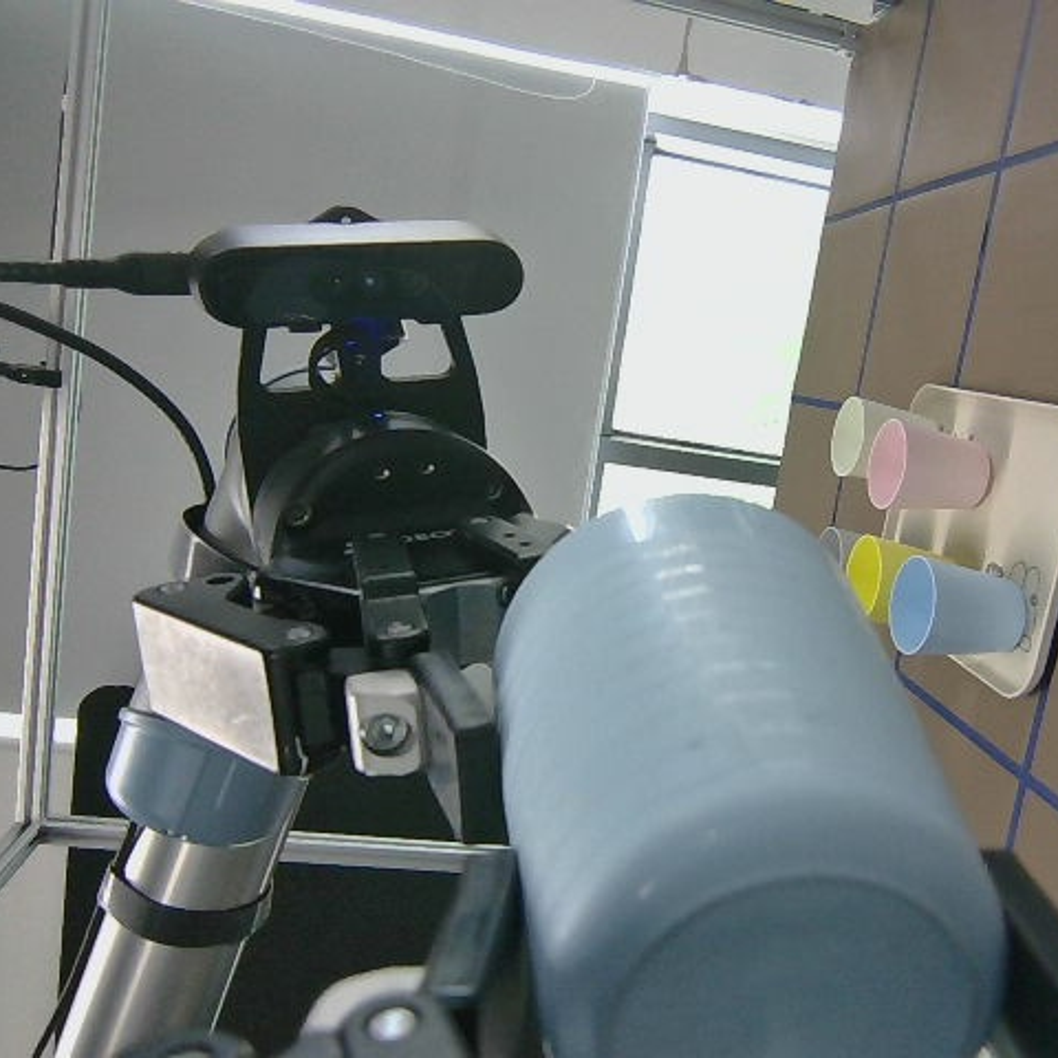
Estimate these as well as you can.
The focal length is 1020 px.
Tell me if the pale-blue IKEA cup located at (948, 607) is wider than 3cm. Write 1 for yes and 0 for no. 1
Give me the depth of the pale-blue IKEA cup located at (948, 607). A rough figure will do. It's 75cm away.
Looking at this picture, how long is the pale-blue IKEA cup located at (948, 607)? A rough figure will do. Roughly 10cm.
